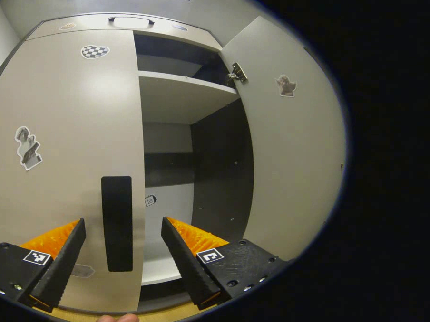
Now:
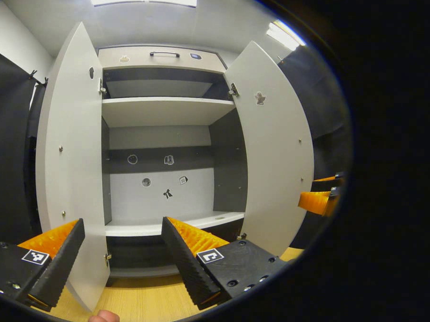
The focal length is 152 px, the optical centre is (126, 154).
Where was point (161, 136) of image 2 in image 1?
hidden
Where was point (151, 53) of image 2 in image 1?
[111, 18]
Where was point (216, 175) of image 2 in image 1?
[197, 194]
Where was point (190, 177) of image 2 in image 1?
[159, 197]
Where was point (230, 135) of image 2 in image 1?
[225, 141]
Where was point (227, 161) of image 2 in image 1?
[215, 175]
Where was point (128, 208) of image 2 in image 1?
hidden
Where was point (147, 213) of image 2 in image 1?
hidden
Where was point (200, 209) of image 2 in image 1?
hidden
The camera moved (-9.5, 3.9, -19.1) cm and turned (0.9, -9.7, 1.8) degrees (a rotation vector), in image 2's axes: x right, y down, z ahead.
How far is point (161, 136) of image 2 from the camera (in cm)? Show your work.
In image 1: hidden, so can't triangulate
Estimated depth ~ 64.4 cm
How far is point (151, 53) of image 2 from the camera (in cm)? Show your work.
In image 1: (111, 18)
Lens distortion: too large to triangulate
Estimated depth ~ 40.6 cm
